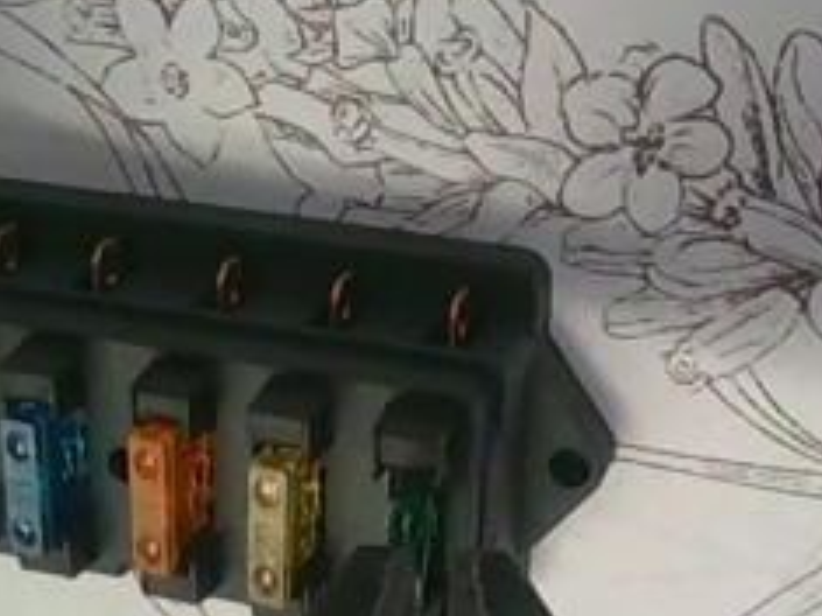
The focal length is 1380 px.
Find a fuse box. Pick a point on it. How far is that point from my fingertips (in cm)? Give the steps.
Where the fingertips would meet: at (399, 577), depth ≈ 14.9 cm
Fuse box: at (197, 400), depth ≈ 16.7 cm
Ahead = object depth - fingertip depth = 16.7 - 14.9 = 1.8 cm
Right of the fingertips ≈ -2.5 cm
Down from the fingertips ≈ -1.9 cm
Straight-line distance = √(ahead² + right² + down²) = √(1.8² + (-2.5)² + (-1.9)²) = 3.6 cm
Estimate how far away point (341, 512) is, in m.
0.173
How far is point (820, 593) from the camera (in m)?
0.185
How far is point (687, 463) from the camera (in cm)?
18.2
